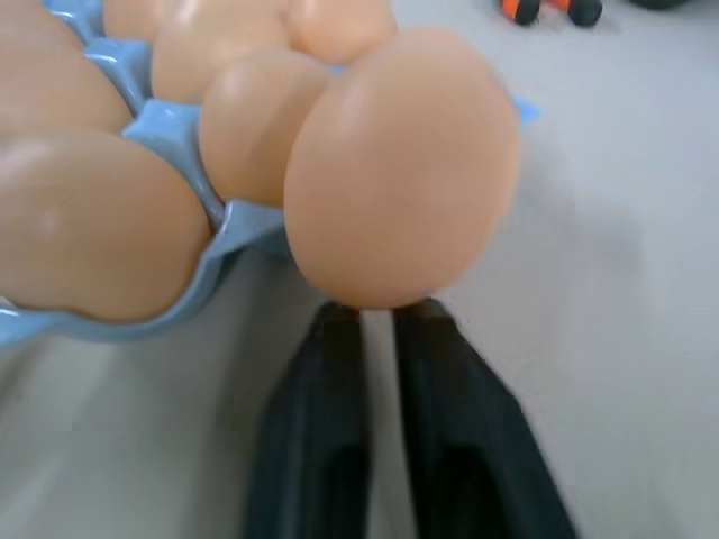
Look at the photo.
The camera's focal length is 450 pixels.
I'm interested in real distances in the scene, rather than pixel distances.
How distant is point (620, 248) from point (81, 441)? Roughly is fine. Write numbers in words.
One hundred fifty-five millimetres

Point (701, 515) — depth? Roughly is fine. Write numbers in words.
Eighty-seven millimetres

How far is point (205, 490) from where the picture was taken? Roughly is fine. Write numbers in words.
Eighty-eight millimetres

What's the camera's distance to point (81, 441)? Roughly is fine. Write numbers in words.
Ninety-five millimetres

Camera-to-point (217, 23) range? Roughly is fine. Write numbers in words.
One hundred nineteen millimetres

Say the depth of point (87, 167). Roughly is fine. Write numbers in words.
Seventy-eight millimetres

